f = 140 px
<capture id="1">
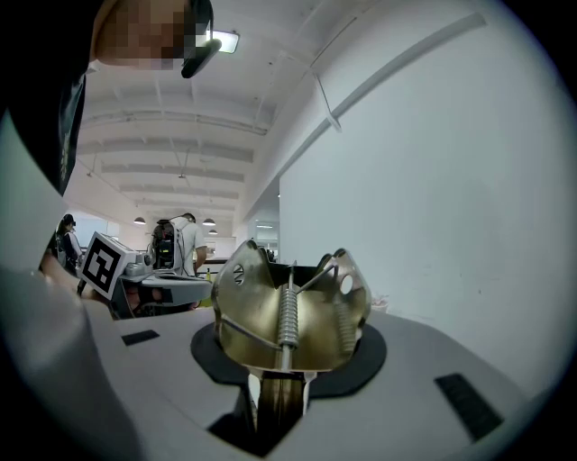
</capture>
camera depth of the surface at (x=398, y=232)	0.50 metres
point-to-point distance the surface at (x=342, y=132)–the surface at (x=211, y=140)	3.02 metres
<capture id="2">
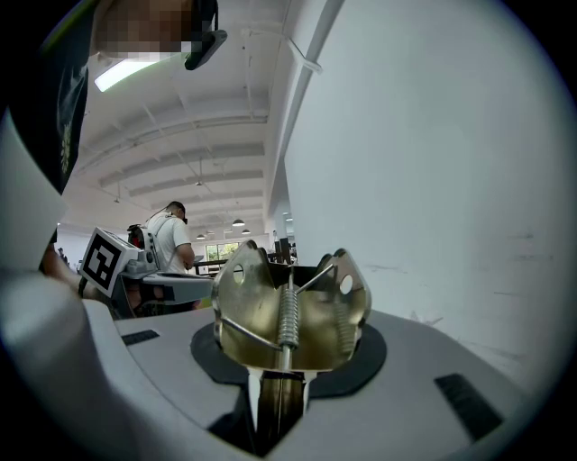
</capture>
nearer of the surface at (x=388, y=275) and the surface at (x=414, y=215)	the surface at (x=414, y=215)
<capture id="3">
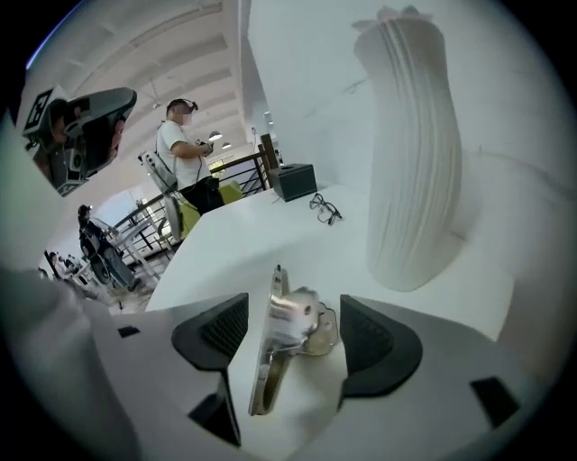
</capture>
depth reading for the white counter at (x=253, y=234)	0.33 metres
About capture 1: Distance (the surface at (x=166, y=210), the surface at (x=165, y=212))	0.09 metres
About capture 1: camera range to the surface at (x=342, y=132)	0.79 metres
